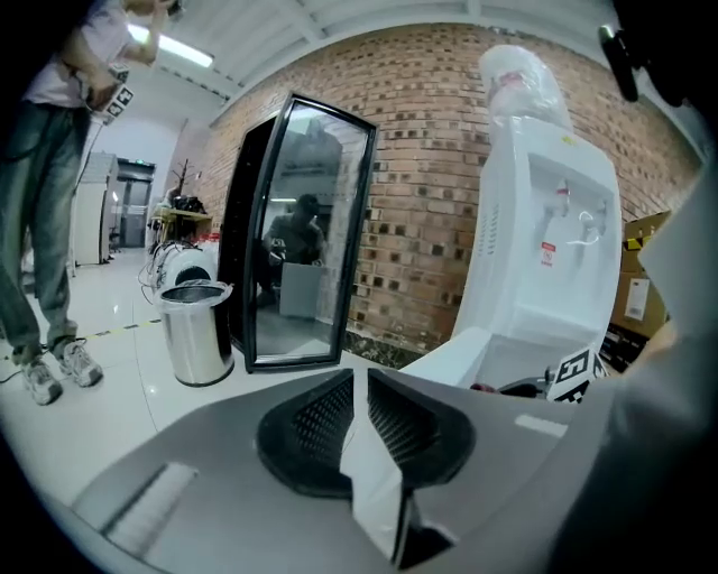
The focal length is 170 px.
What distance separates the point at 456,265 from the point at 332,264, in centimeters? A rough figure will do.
About 49 centimeters.
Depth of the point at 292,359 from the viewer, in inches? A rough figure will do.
About 24 inches.
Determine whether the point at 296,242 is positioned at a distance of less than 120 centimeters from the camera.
Yes.
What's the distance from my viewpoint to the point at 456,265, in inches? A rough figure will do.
About 24 inches.
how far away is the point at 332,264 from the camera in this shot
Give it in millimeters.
About 627 millimeters.
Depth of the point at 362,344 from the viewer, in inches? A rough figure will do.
About 32 inches.
